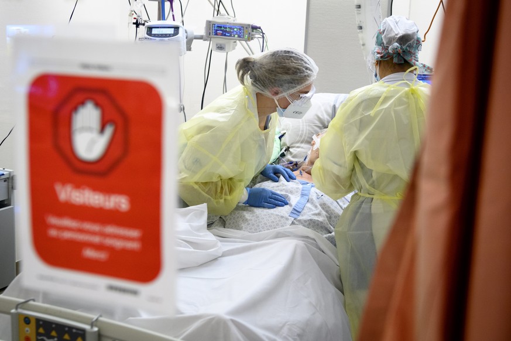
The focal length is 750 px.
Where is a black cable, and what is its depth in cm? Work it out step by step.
Position in the image: (206, 78)
Opposite edges: (201, 109), (210, 42)
Size in the image = sqrt((210 - 201)^2 + (109 - 42)^2) = 68 px
Physical size ≈ 29.4 cm
Depth = focal length * physical size / size in the image = 750 * 29.4 / 68 = 324.3 cm
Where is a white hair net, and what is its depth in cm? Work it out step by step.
Position in the image: (277, 72)
Opposite edges: (237, 74), (317, 70)
Size in the image = sqrt((317 - 237)^2 + (74 - 70)^2) = 80 px
Physical size ≈ 23.4 cm
Depth = focal length * physical size / size in the image = 750 * 23.4 / 80 = 219.4 cm
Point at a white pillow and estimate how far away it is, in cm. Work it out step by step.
Position in the image: (308, 126)
Opposite edges: (275, 162), (336, 94)
Size in the image = sqrt((336 - 275)^2 + (162 - 94)^2) = 91 px
Physical size ≈ 35.2 cm
Depth = focal length * physical size / size in the image = 750 * 35.2 / 91 = 290.1 cm
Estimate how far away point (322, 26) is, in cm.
312.9
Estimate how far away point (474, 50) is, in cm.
116.5
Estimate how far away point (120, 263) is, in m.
1.201
